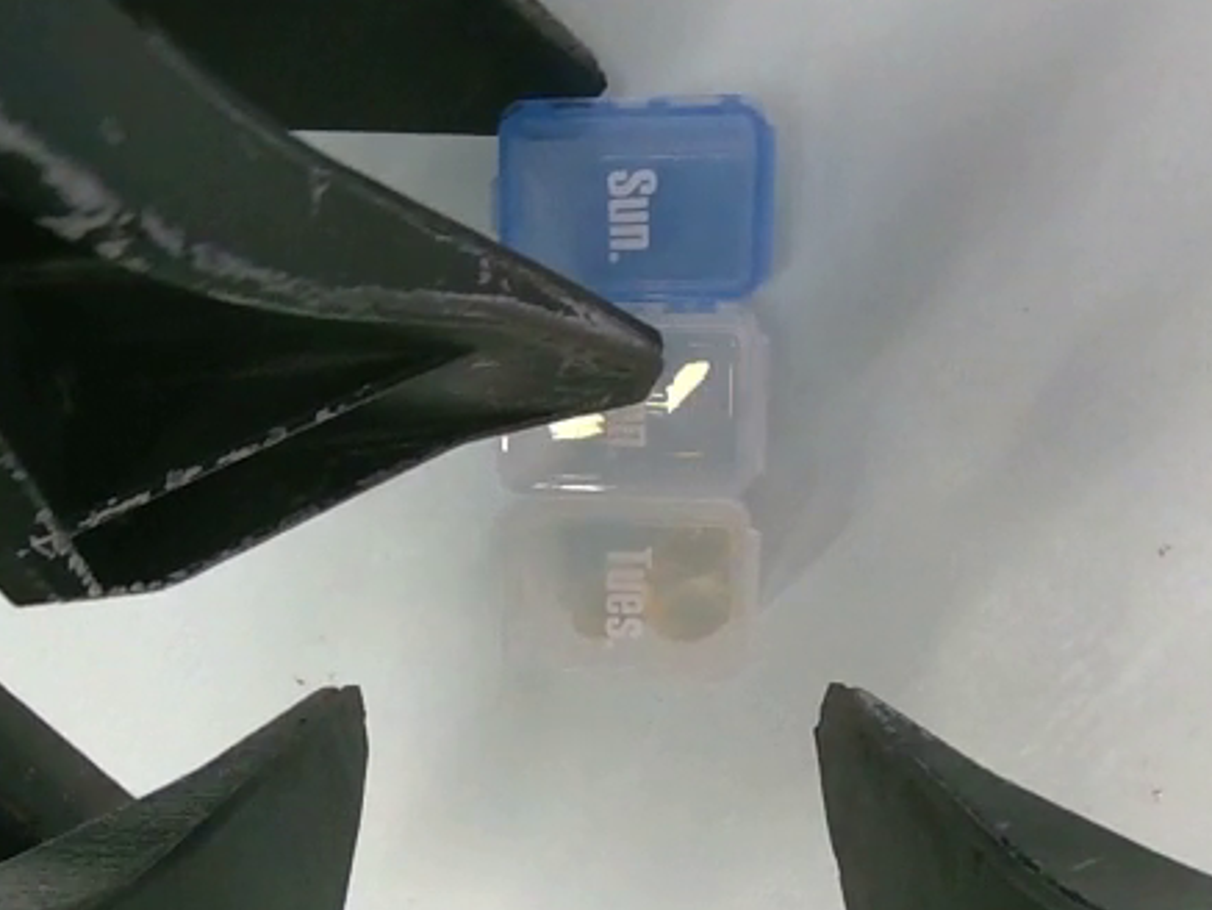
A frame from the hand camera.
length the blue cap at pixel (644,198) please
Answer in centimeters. about 4.1cm
